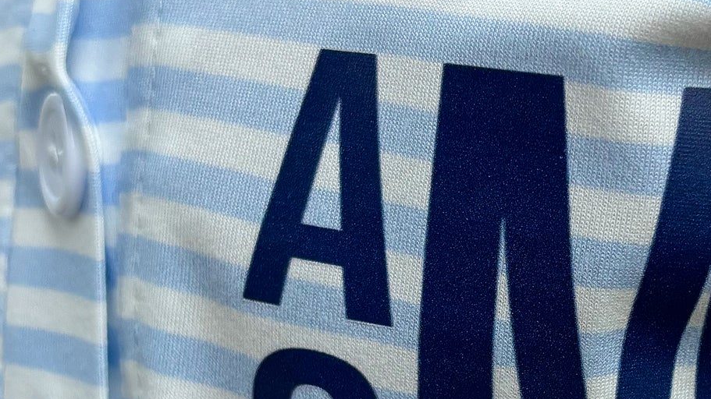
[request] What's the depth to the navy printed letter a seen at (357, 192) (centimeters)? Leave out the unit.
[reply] 18.8
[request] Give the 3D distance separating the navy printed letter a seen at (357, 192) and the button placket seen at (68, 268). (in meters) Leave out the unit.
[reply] 0.036
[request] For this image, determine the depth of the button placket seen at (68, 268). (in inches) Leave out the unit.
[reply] 8.1
